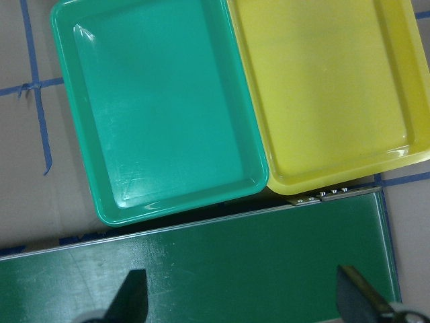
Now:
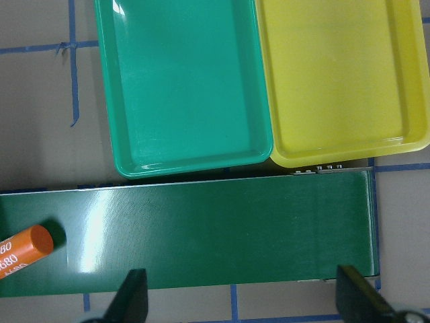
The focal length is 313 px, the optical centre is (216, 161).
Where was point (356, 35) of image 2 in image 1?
[345, 40]
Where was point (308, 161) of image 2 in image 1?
[309, 186]
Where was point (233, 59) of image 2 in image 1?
[214, 81]
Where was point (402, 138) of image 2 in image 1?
[408, 147]
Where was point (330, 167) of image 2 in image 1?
[334, 191]
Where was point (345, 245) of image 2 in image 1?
hidden
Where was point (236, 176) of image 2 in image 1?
[232, 209]
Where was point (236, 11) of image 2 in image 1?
[212, 29]
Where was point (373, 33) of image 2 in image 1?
[363, 37]
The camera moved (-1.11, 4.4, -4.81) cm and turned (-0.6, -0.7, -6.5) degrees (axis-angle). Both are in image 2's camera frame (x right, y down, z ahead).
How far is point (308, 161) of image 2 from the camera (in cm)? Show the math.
In image 1: (309, 186)
Lens distortion: small
Corrected for the turn = (309, 186) rotated by (0.6, 0.7, 6.5) degrees = (310, 193)
Shift in y = 193 − 161 = 32 px
Pixels from centre = 193 − 161 = 32 px
Depth = (focal length × move down − pixels from centre × move ahead) / shift = (313 × 4.4 − 32 × (-4.81)) / 32 = (1377.2 − (-153.92)) / 32 = 1531.12 / 32 = 47.8 cm
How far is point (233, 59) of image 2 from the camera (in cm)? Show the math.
In image 1: (214, 81)
Lens distortion: small
Corrected for the turn = (214, 81) rotated by (0.6, 0.7, 6.5) degrees = (227, 78)
Shift in y = 78 − 59 = 19 px
Pixels from centre = 78 − 161 = -83 px
Depth = (focal length × move down − pixels from centre × move ahead) / shift = (313 × 4.4 − (-83) × (-4.81)) / 19 = (1377.2 − 399.23) / 19 = 977.97 / 19 = 51.5 cm
